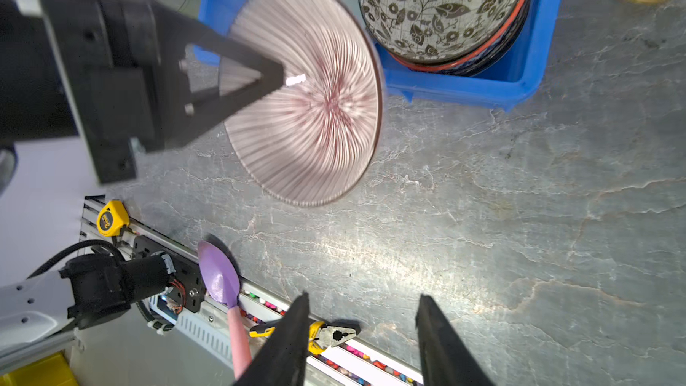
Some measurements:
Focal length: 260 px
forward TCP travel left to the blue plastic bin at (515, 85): 11.9 cm.
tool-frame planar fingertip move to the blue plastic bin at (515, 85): 10.8 cm to the right; 5.3 cm up.
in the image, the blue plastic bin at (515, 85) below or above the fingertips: Above.
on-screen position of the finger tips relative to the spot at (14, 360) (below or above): Above.
